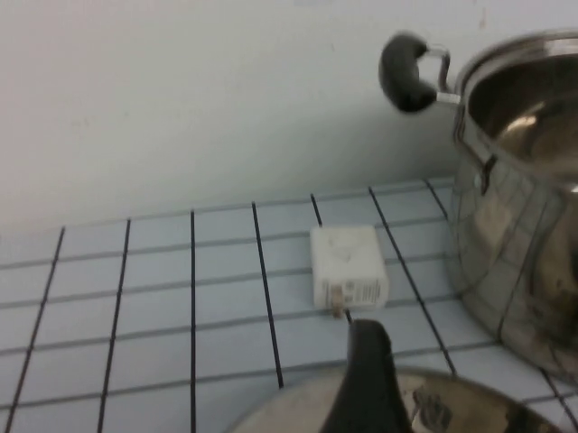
Q1. The spot at pixel x=361, y=198 is how far from the camera, in cm?
A1. Approximately 46.8 centimeters.

Q2. Estimate the real-world distance between the spot at pixel x=361, y=198 and the spot at pixel x=271, y=244. Measure in cm.
A2. Approximately 9.9 centimeters.

Q3. Between the spot at pixel x=496, y=31 and the spot at pixel x=193, y=378, what's closest to the camera?
A3. The spot at pixel x=193, y=378.

Q4. Is the spot at pixel x=228, y=353 nearer the camera than the spot at pixel x=297, y=171, or is it the reverse?
A4. The spot at pixel x=228, y=353.

Q5. How far away does the spot at pixel x=456, y=192 sit from the point where this was shot, in cm?
A5. Approximately 34.0 centimeters.

Q6. Using depth, how far is the spot at pixel x=297, y=171 from the spot at pixel x=193, y=378, in cm?
A6. Approximately 21.6 centimeters.

Q7. Is the spot at pixel x=271, y=244 at less than 100 centimeters from the camera?
A7. Yes.

